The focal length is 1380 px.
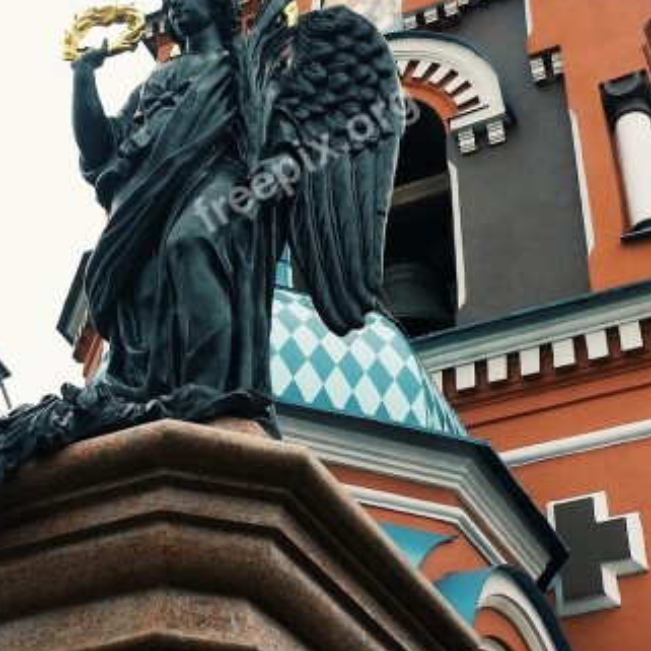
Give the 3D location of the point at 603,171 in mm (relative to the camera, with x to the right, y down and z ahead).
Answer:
(2071, -1147, 10211)

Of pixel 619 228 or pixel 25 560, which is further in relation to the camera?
pixel 619 228

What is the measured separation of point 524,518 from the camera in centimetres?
779

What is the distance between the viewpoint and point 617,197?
10.1 m

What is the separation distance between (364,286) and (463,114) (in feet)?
25.4

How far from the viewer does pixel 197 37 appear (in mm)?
3881

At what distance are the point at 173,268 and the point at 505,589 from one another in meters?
3.98

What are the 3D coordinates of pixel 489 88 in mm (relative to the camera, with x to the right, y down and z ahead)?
(1348, -1946, 11220)

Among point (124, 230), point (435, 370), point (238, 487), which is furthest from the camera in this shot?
point (435, 370)

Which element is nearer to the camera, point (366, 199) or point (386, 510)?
point (366, 199)

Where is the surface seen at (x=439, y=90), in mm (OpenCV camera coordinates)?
(951, -1969, 11462)

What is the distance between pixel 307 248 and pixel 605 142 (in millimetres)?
7117

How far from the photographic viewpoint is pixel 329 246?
368 cm

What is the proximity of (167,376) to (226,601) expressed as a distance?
0.73 metres

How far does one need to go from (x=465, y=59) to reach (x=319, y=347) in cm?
472

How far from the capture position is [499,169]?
10.8 metres

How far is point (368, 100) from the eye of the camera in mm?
3919

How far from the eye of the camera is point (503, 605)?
6843 mm

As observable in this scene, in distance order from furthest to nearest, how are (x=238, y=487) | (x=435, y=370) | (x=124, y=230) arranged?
(x=435, y=370) → (x=124, y=230) → (x=238, y=487)

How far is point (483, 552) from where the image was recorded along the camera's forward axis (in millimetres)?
7333

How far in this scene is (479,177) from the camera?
10783mm

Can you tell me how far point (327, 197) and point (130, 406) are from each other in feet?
3.54
